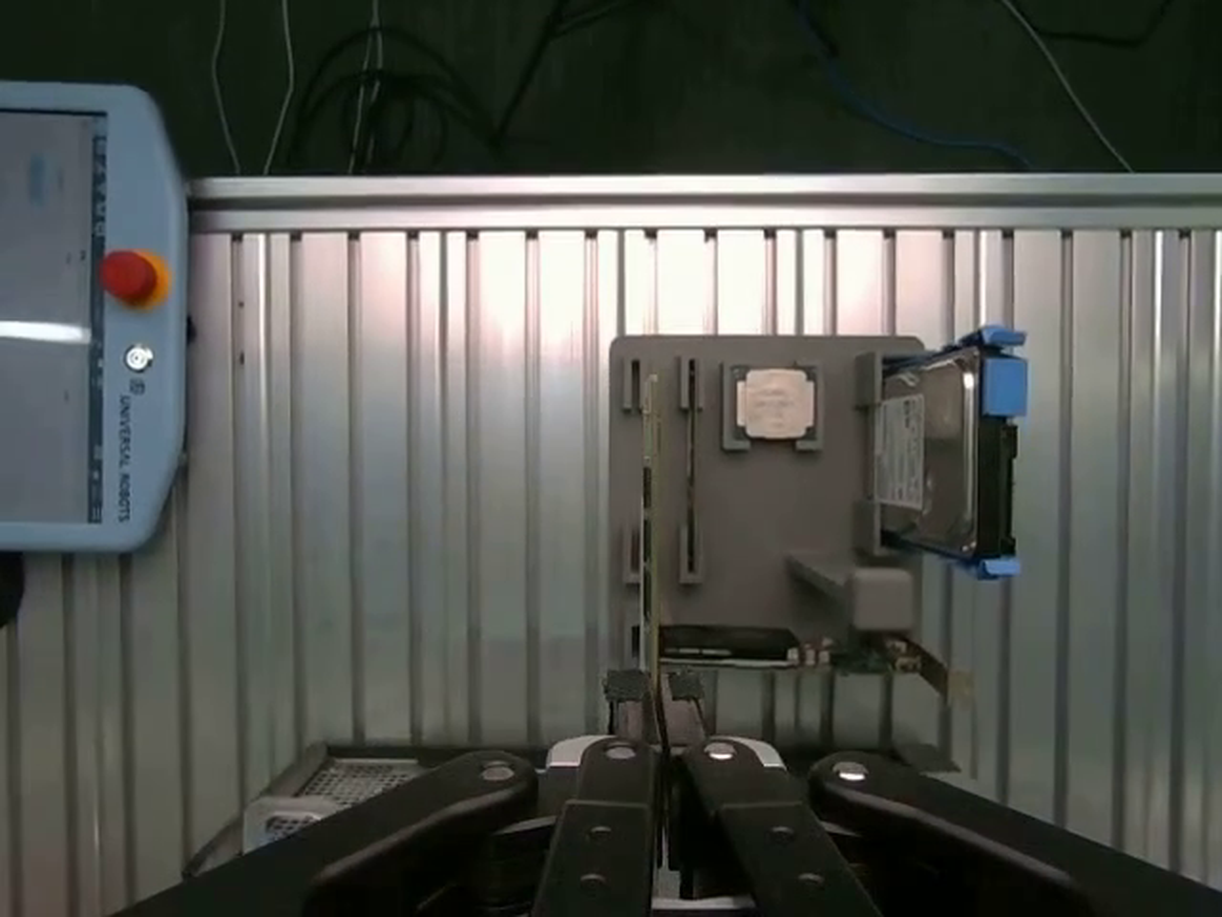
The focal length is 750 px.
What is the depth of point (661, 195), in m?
0.501
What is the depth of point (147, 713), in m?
0.507
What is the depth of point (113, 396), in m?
0.471
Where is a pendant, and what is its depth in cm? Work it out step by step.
Pixel: (77, 316)
Opposite edges: (94, 85), (94, 551)
Size in the image = 551 - 85 = 466 px
Physical size: about 29.7 cm
Distance = focal length * physical size / size in the image = 750 * 29.7 / 466 = 47.8 cm
